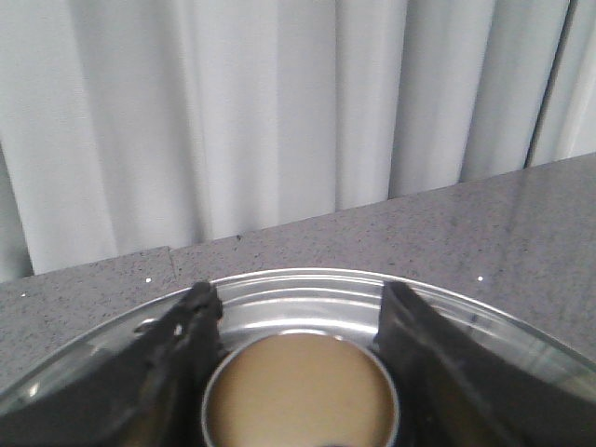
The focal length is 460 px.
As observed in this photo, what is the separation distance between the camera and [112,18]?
0.377 m

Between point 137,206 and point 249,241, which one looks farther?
point 249,241

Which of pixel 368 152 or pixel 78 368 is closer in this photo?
pixel 78 368

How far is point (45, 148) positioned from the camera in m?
0.400

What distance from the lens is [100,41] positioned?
37.6 centimetres

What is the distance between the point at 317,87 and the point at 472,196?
0.889 feet

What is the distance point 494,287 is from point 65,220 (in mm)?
412

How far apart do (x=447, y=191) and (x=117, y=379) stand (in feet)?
1.890

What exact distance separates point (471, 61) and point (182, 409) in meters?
0.535

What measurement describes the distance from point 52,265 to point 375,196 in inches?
14.28

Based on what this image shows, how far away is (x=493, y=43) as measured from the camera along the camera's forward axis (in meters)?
0.564

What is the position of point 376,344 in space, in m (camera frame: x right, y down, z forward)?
(0.020, 0.036, 0.118)

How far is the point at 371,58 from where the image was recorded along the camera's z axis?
482 mm

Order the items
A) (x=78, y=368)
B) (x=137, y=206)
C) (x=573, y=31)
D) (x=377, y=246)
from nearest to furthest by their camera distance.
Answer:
(x=78, y=368)
(x=137, y=206)
(x=377, y=246)
(x=573, y=31)

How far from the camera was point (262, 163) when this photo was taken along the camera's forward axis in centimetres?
47.9

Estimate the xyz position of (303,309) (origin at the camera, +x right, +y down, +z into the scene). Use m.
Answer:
(0.002, 0.047, 0.206)

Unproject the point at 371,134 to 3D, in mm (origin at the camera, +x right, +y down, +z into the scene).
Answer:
(83, -80, 523)

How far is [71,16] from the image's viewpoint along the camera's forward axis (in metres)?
0.353

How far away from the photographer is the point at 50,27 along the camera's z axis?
35.4 centimetres

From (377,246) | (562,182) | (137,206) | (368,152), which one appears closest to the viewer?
(137,206)

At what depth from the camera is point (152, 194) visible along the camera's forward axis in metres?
0.461

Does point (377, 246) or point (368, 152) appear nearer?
point (377, 246)

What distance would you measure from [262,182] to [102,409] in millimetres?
415
